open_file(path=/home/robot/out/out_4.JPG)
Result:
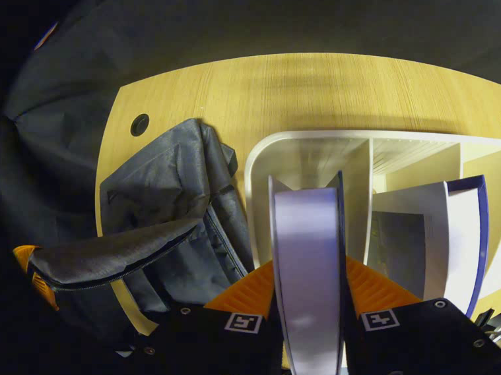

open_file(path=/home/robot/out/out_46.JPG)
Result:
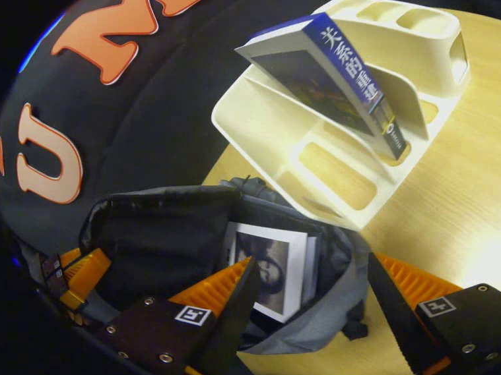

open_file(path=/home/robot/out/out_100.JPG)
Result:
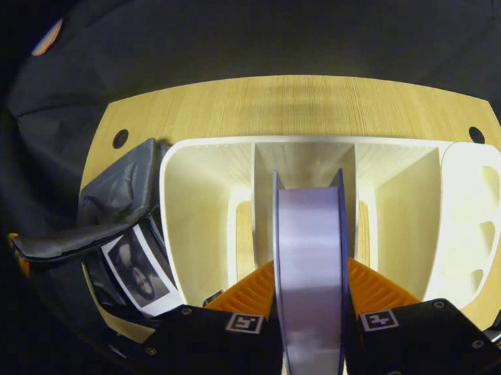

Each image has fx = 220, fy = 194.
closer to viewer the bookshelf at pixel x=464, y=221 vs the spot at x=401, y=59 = The bookshelf at pixel x=464, y=221
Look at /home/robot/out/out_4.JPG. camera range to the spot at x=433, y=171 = 14.8cm
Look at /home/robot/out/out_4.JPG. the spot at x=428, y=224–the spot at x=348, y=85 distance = 31.6cm
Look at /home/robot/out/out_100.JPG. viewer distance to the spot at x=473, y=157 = 10.7cm
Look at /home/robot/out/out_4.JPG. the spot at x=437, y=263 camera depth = 7.2cm
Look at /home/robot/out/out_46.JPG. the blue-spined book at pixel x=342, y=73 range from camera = 13.7cm
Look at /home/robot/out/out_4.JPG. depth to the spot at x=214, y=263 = 28.6cm
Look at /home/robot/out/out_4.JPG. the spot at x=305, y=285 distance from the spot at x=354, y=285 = 2.8cm
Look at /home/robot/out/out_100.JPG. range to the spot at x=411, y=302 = 6.2cm
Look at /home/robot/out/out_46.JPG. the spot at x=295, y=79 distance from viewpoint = 21.7cm
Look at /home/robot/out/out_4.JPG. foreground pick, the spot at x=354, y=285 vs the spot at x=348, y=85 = The spot at x=354, y=285
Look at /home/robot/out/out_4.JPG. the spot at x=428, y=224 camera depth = 8.6cm
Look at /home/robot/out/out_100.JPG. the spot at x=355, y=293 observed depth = 8.6cm
